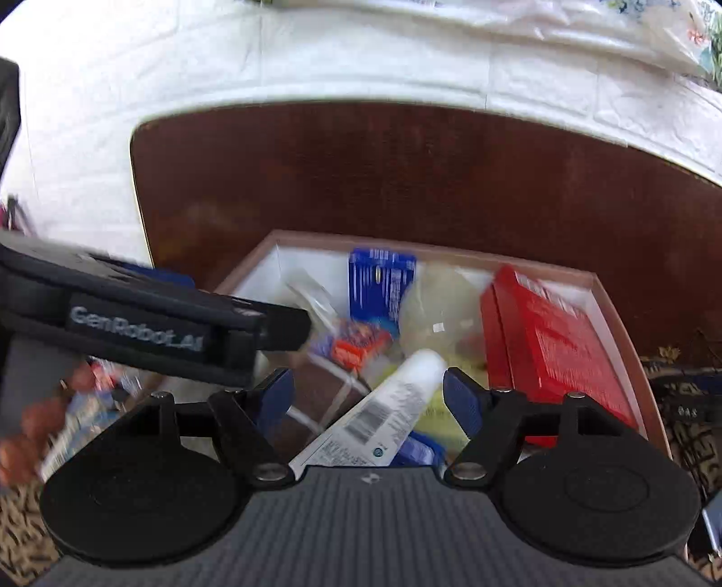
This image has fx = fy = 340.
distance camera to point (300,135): 25.8 cm
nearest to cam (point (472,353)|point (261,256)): Point (472,353)
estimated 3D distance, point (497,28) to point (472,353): 25.4 cm
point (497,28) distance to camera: 18.5 cm
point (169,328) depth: 7.2 cm
